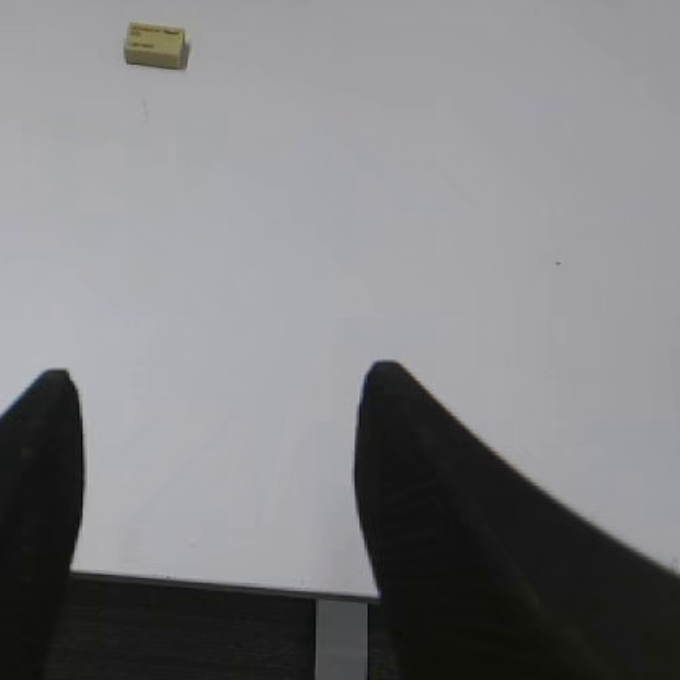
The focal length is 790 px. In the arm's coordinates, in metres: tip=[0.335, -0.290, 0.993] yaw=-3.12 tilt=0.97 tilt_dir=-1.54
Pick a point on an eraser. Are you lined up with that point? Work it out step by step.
Eraser: at (157, 47)
Where the gripper would land if it went straight down: (222, 617)
Error right in the image ≈ -0.032 m
Error up in the image ≈ 0.284 m
Image right, in the arm's axes = (cos(yaw), sin(yaw)) = (cos(-3.12), sin(-3.12)) = (-1.000, -0.022)
Image up, in the arm's axes = (-sin(yaw), cos(yaw)) = (0.022, -1.000)
Move = error right * image right + error up * image up = -0.032 * (-1.000, -0.022) + 0.284 * (0.022, -1.000) = (0.038, -0.283) m
Goal = tip + move = (0.335, -0.290) + (0.038, -0.283) = (0.373, -0.573) m
Length of the move = sqrt(0.038^2 + (-0.283)^2) = 0.286 m
Lined up (within 0.02 m)? 0.286 >= 0.02, so no
